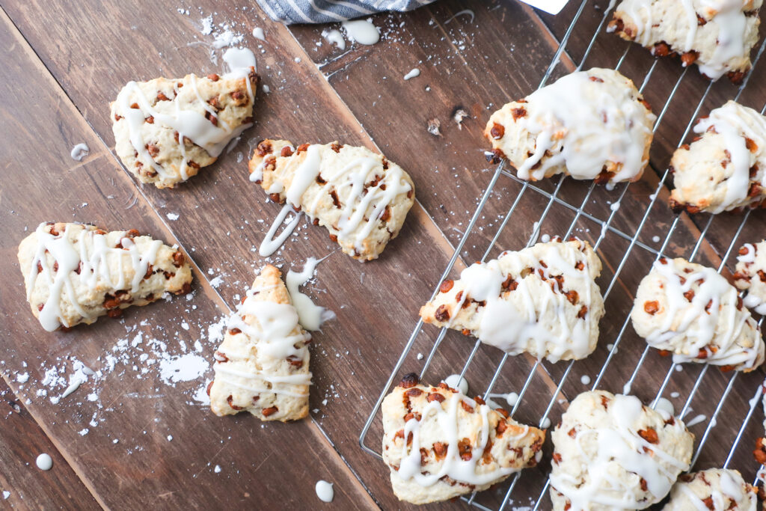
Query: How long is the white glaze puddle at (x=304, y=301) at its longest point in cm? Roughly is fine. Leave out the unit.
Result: 4
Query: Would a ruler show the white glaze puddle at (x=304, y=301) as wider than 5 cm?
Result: no
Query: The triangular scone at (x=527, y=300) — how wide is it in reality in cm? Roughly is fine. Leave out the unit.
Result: 5
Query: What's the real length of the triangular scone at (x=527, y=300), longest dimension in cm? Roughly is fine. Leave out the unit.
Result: 9
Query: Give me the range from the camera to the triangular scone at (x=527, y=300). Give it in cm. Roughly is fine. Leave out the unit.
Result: 34
